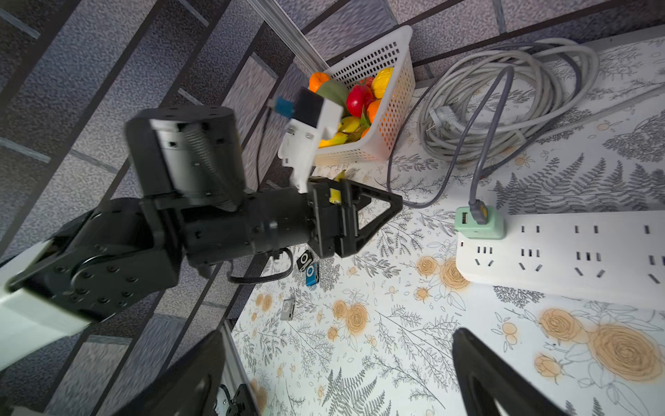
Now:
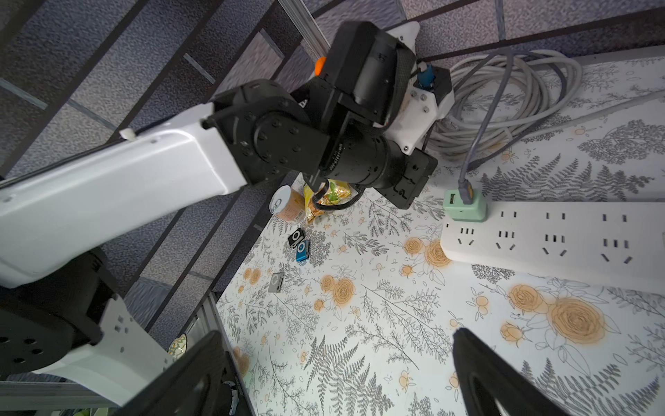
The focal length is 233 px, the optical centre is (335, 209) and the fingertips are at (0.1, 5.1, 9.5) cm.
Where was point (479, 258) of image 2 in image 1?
[501, 280]
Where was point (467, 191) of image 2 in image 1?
[480, 212]
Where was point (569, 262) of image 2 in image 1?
[609, 284]
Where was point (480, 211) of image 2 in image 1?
[497, 229]
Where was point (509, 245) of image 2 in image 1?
[535, 266]
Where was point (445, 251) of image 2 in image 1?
[462, 272]
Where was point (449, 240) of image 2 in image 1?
[466, 261]
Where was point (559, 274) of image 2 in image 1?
[598, 297]
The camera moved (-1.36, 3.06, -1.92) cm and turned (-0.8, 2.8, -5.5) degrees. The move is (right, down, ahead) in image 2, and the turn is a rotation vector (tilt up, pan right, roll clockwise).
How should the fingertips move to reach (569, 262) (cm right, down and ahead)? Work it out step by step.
In image 1: (609, 284)
Lens distortion: small
Without the rotation = (609, 284) rotated by (0.8, -2.8, 5.5) degrees = (574, 300)
Disparity in y = 300 - 262 = 38 px
Pixels from centre = 300 - 209 = 91 px
Depth = (focal length * move down - pixels from centre * move ahead) / disparity = (233 * 3.06 - 91 * (-1.92)) / 38 = (712.98 - (-174.72)) / 38 = 887.7 / 38 = 23.4 cm
Right of the camera ~ 23.5 cm
Down from the camera ~ 4.9 cm
From the fingertips = (right, down, depth) - fingertips = (23.5, 4.9, 23.4) - (0.1, 5.1, 9.5) = (23.4, -0.2, 13.9) cm
Is that point where the fingertips would close? no
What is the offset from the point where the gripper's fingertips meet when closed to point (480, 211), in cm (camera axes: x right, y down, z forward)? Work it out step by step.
In image 1: (497, 229)
Lens distortion: small, but non-square pixels can throw off triangulation
Depth by eye ~ 28.1 cm
Right of the camera = (x - centre x) * depth / focal length = (480 - 335) * 28.1 / 233 = 17.5 cm
Down from the camera = (y - centre y) * depth / focal length = (211 - 209) * 28.1 / 233 = 0.2 cm
From the fingertips = (right, down, depth) - fingertips = (17.5, 0.2, 28.1) - (0.1, 5.1, 9.5) = (17.4, -4.9, 18.6) cm
Is that point where the fingertips would close? no
